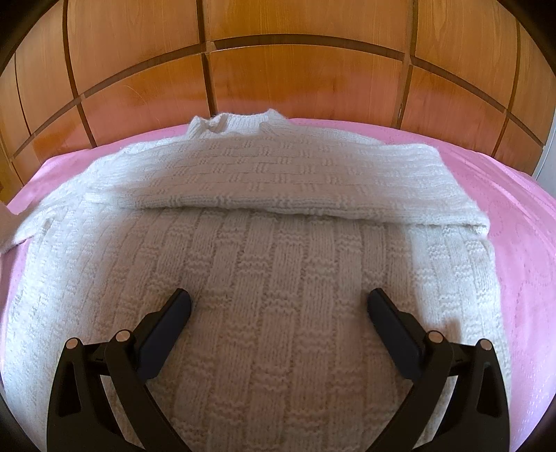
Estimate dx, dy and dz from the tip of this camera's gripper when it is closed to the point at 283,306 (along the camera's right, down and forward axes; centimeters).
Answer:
(0.2, 0.0, -2.7)

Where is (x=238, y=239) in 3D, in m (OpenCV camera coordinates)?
(-0.023, 0.004, 0.128)

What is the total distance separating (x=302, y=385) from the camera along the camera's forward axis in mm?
78

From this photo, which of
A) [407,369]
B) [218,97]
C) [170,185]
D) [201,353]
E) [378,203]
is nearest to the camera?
[407,369]

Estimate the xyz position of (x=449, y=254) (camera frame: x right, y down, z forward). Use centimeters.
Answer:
(11.8, 1.5, 11.2)

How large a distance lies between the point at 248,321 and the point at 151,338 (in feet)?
0.156

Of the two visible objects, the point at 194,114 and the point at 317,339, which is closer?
the point at 317,339

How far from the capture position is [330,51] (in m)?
0.283

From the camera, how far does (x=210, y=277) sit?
0.370 feet

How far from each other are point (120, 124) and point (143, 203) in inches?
17.17

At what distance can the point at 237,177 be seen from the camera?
158mm

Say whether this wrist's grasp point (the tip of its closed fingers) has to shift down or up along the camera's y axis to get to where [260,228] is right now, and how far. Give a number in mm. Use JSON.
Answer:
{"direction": "up", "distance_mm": 39}

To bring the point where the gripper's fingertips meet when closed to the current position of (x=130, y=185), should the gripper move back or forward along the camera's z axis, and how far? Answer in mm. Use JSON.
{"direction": "forward", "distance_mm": 36}

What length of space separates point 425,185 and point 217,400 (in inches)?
7.78

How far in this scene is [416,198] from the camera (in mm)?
131

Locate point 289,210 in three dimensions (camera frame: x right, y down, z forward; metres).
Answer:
(0.008, -0.014, 0.136)

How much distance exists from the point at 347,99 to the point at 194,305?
1.438 ft

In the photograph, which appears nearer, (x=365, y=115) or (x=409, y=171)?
(x=409, y=171)

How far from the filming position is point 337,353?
87 millimetres

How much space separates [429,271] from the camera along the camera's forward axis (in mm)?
108

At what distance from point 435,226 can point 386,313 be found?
0.289 feet

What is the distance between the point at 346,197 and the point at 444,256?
81mm

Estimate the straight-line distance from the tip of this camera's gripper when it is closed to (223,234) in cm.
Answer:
4.9

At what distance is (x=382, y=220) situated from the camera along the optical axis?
0.128 m

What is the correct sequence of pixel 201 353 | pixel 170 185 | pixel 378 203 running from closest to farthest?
pixel 201 353
pixel 378 203
pixel 170 185

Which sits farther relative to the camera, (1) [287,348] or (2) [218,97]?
(2) [218,97]

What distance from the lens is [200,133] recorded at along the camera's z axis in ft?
0.808
